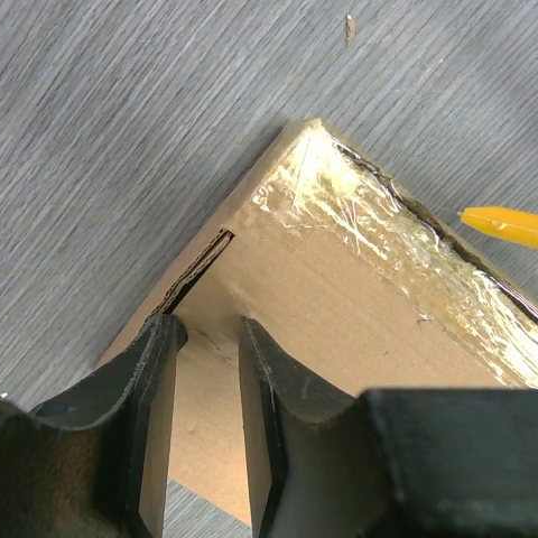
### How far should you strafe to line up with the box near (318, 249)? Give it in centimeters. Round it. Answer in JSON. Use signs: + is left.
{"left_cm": -4}

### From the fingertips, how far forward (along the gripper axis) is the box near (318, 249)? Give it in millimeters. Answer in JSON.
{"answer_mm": 13}

